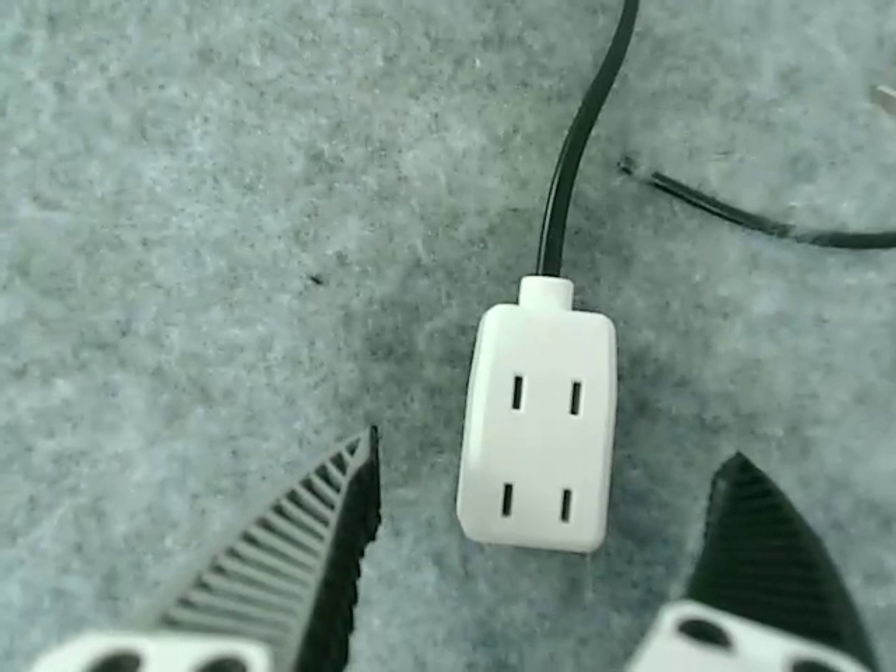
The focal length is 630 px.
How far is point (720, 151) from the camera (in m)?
0.152
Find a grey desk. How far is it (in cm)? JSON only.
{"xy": [184, 210], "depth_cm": 15.1}
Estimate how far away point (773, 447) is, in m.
0.149
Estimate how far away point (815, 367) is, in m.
0.150
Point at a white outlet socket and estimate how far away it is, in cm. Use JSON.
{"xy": [539, 427], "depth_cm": 12.2}
